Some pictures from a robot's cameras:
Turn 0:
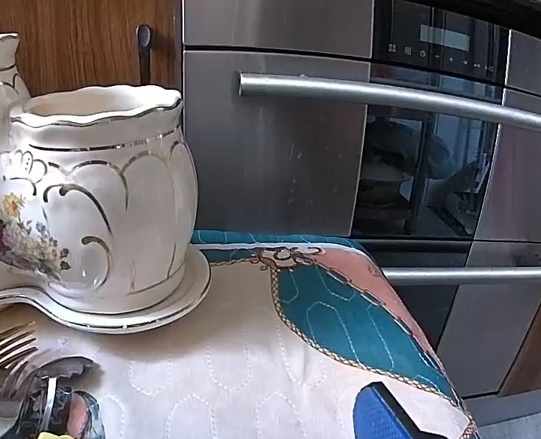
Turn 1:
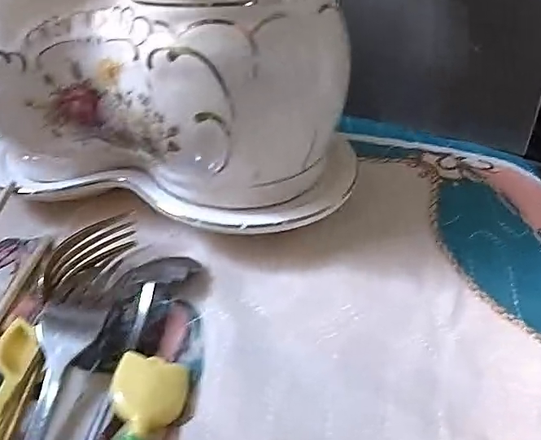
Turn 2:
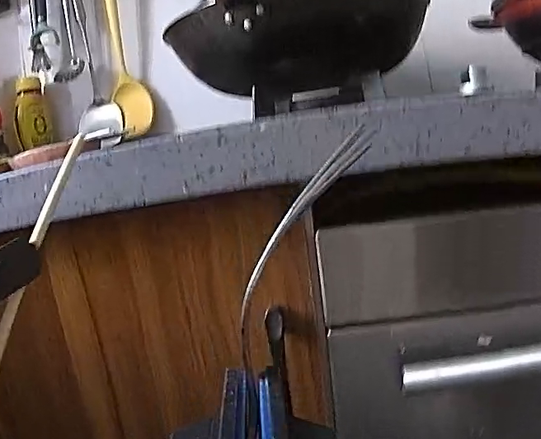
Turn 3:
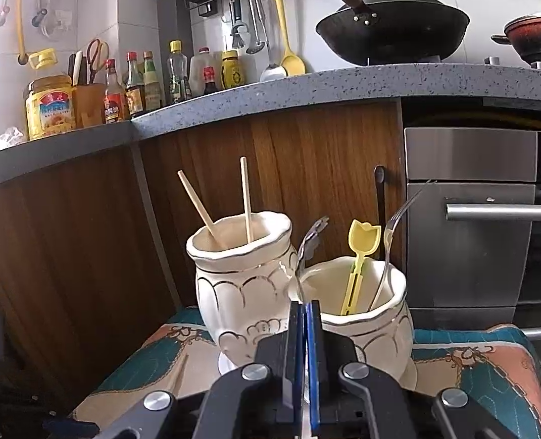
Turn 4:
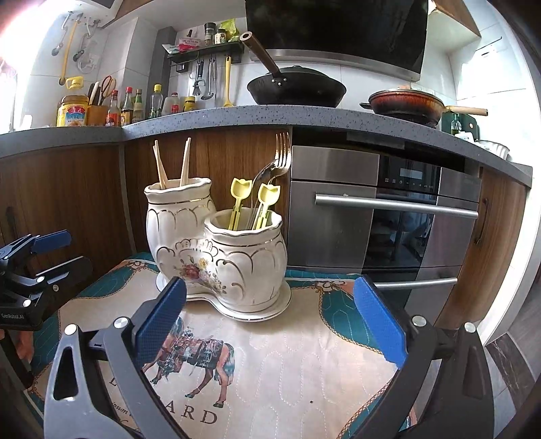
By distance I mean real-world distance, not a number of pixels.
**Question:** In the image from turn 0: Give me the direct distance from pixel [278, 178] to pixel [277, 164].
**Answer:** 1.5 centimeters

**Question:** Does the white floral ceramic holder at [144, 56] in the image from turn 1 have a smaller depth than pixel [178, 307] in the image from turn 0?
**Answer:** yes

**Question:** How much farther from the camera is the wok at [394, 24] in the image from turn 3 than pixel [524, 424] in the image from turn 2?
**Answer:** 9.7 centimeters

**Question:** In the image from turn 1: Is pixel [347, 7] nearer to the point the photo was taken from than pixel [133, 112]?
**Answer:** no

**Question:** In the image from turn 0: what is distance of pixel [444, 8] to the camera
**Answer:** 46.3 centimeters

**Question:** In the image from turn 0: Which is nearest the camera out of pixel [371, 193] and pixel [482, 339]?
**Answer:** pixel [371, 193]

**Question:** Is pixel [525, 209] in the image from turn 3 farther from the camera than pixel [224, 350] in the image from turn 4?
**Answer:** yes

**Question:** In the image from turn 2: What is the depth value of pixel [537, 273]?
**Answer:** 35.7 centimeters

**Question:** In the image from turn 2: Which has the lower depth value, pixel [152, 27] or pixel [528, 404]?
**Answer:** pixel [528, 404]

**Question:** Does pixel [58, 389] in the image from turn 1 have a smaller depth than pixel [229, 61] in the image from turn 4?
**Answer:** yes

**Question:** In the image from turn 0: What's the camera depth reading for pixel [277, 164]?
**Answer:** 49.6 centimeters

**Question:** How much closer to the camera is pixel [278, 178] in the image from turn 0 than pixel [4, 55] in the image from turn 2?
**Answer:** 44.1 centimeters

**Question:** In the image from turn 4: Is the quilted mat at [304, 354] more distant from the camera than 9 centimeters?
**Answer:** yes

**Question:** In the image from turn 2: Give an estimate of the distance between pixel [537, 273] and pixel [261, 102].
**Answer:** 37.4 centimeters

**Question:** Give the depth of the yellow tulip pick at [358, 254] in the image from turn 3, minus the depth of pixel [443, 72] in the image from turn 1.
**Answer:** -20.5 centimeters

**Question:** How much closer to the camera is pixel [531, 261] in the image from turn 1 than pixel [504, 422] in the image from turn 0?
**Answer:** 60.6 centimeters

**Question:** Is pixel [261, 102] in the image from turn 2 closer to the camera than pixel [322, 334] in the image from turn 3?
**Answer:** no

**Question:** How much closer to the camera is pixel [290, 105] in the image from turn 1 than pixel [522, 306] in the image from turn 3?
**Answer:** 20.7 centimeters

